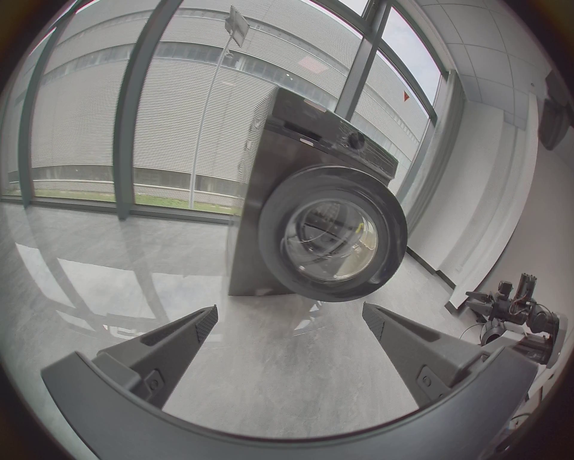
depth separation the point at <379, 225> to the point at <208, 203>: 28.9 in
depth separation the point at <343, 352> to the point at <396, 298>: 18.8 in
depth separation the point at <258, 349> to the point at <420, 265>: 54.6 in
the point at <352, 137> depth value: 16.5 in
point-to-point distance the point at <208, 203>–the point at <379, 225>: 46.0 in
